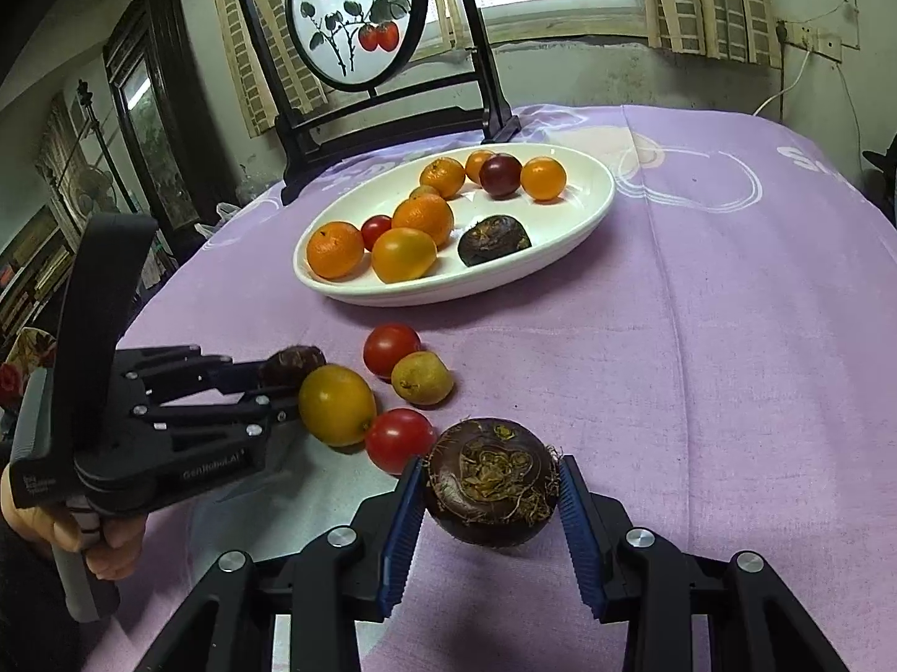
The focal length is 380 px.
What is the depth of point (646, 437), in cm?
15.0
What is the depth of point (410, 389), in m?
0.17
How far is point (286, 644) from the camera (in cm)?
11.2
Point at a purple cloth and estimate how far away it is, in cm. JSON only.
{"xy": [746, 362], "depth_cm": 15.7}
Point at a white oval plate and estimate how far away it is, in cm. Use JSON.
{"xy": [447, 284], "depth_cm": 19.1}
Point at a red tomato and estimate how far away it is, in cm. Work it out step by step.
Position in the image: (389, 342)
Opposite edges: (367, 367), (409, 327)
Size in the image = sqrt((409 - 367)^2 + (367 - 327)^2) = 58 px
True size ≈ 3.0 cm
Distance from the camera = focal length * true size / size in the image = 380 * 3.0 / 58 = 19.7 cm
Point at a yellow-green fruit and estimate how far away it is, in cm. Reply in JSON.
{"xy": [337, 407], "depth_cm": 16.3}
